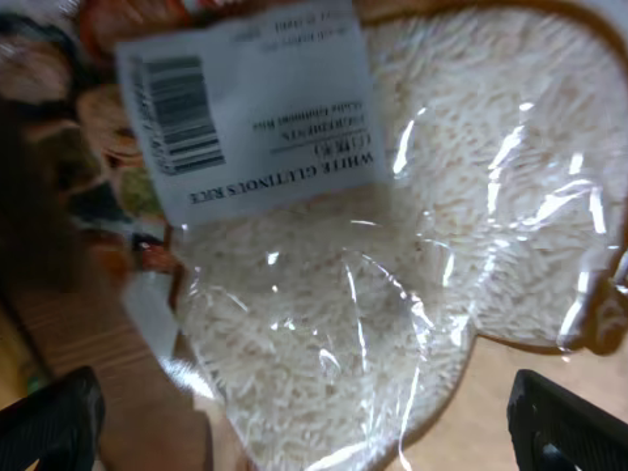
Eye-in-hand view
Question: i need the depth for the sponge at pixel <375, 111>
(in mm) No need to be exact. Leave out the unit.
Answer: not in view

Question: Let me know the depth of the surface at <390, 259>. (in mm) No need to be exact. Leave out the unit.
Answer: 104

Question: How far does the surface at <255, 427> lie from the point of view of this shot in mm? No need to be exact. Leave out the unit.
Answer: 120

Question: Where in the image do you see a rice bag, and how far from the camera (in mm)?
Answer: <416, 224>, 100 millimetres

